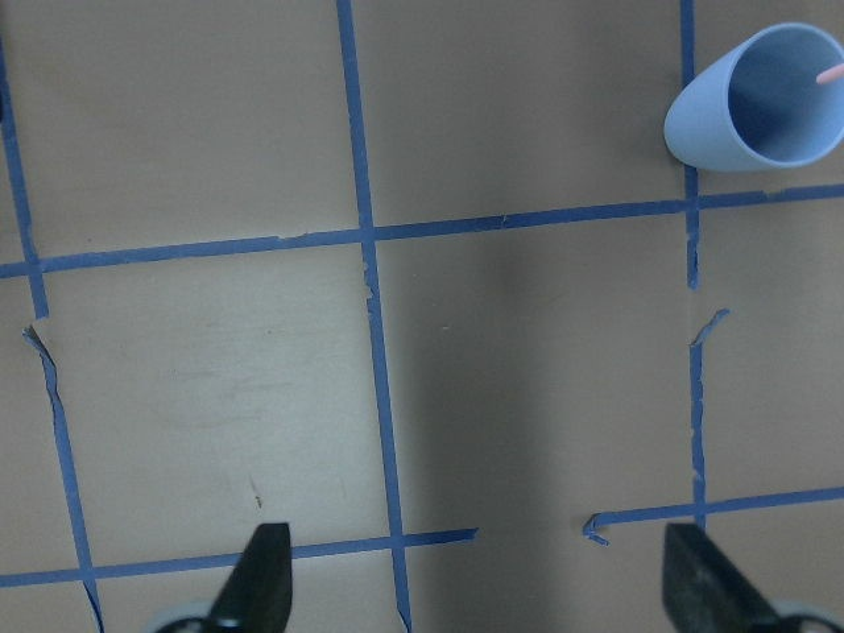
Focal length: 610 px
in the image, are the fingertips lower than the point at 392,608 no
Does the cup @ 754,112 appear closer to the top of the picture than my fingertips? yes
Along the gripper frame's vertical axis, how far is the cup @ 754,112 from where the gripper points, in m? up: 0.170 meters
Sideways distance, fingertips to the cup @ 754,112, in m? right: 0.213 meters
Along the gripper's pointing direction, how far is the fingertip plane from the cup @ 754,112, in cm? 27.3 centimeters
